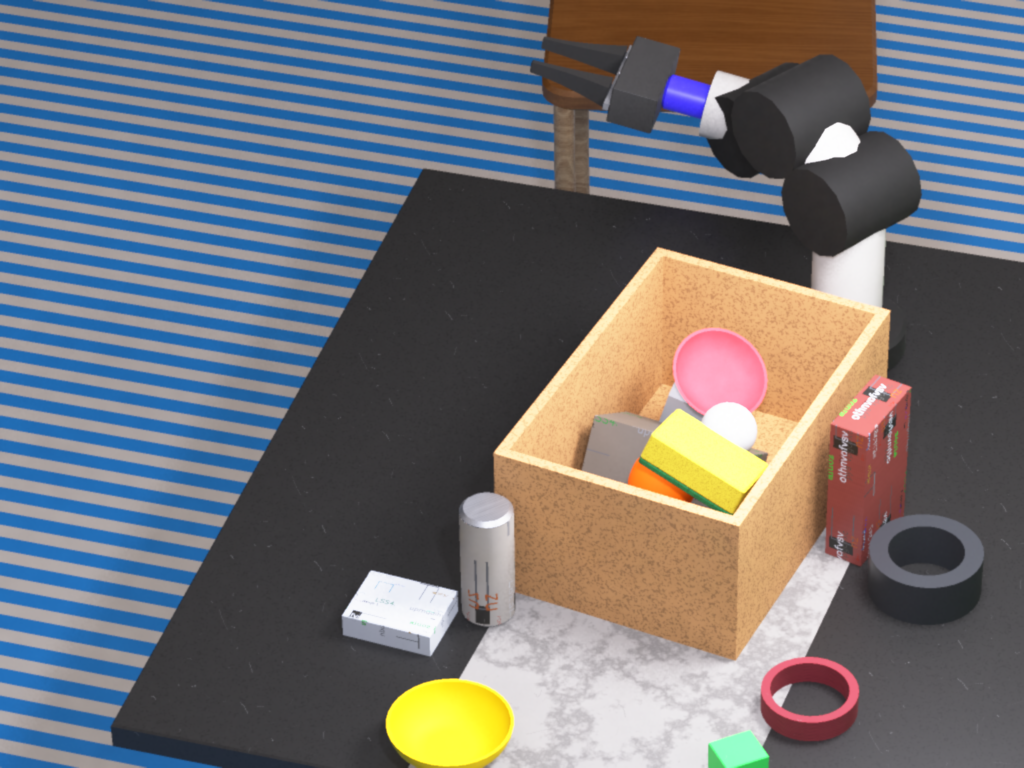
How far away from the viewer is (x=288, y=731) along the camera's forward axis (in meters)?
3.691

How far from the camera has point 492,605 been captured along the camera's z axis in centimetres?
378.4

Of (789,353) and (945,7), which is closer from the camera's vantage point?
(789,353)

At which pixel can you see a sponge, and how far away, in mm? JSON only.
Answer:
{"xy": [702, 462], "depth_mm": 3731}

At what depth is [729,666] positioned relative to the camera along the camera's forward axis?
12.314 feet

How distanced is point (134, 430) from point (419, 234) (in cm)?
101.6

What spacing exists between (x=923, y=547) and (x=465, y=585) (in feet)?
1.524

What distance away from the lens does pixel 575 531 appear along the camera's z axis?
376.0cm

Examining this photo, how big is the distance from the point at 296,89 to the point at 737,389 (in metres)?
2.089

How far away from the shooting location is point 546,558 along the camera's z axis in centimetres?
379.9

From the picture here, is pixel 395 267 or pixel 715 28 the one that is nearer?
pixel 395 267

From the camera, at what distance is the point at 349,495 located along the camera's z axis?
397.3 centimetres

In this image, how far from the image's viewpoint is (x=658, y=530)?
370.8 centimetres

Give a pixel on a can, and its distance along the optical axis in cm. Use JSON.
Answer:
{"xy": [487, 559], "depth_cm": 374.7}

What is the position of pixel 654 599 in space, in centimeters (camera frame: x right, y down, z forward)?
(13.9, 21.0, 376.3)

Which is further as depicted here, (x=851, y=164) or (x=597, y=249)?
(x=597, y=249)

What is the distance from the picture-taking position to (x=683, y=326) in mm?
4049

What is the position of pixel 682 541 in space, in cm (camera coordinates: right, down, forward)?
(16.3, 15.1, 370.2)

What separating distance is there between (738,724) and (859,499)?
0.279 metres
